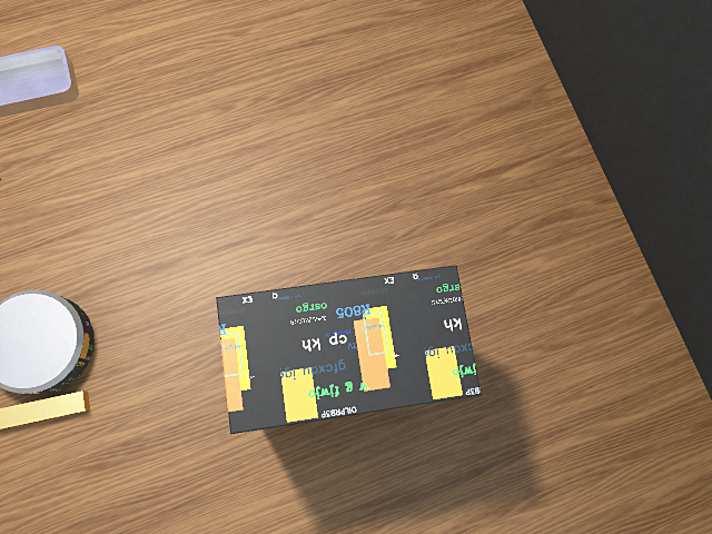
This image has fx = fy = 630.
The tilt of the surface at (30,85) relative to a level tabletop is 0 deg.
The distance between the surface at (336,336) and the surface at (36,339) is 289 mm.
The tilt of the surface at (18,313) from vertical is 90 deg.
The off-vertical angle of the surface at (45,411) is 90 deg.
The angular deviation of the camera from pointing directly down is 13 deg.
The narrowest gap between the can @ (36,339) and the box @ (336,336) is 132 mm.
